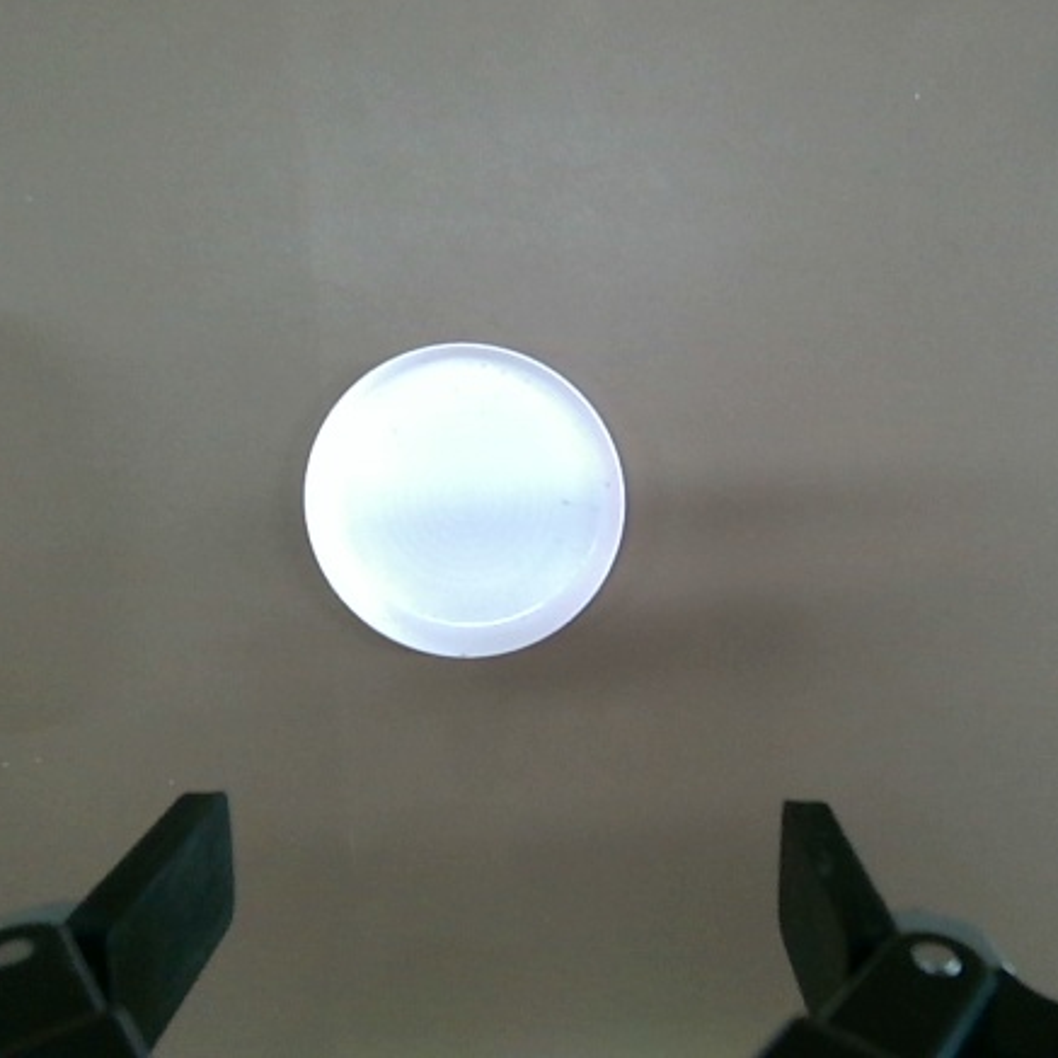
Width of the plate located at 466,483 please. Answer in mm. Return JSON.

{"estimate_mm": 185}

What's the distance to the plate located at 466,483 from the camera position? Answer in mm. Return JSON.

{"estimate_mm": 556}

